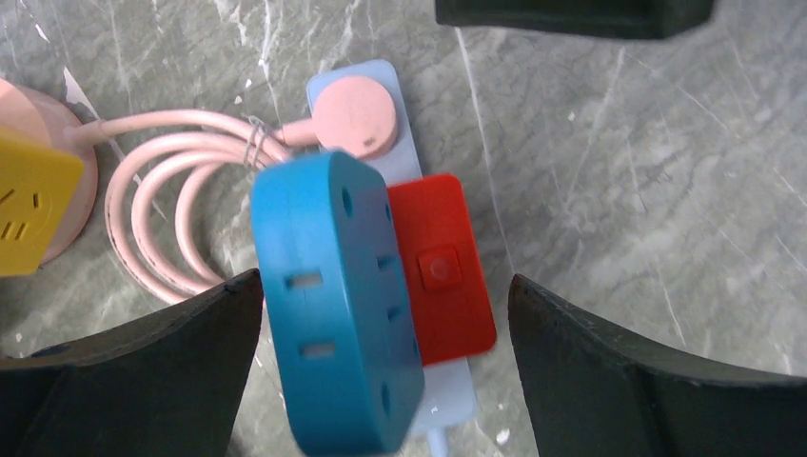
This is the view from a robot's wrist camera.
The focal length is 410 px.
> Along the direction of approach, how far does the pink plug at [351, 124] lie ahead of the tips, in inches?
Roughly 2.6 inches.
> Before grasping the pink plug at [351, 124], does the gripper need to go left? Write 1 for yes and 0 for no.
1
> sideways offset the red block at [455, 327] vs gripper
Answer in inches.
Right: 0.9 inches.
